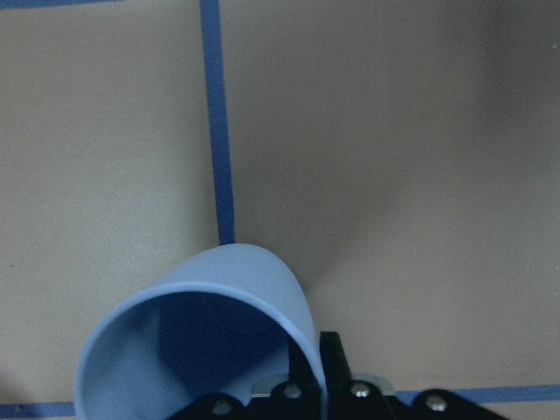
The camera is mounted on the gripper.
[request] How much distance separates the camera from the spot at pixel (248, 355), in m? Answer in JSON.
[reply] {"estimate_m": 0.210}
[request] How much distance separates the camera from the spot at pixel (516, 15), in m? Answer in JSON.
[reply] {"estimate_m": 0.203}
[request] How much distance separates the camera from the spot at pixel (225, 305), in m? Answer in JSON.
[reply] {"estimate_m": 0.231}
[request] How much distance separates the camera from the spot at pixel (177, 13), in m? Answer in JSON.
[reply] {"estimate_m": 0.211}
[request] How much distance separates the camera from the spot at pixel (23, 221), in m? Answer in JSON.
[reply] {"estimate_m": 0.233}
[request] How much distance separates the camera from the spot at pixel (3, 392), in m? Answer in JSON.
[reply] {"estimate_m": 0.250}
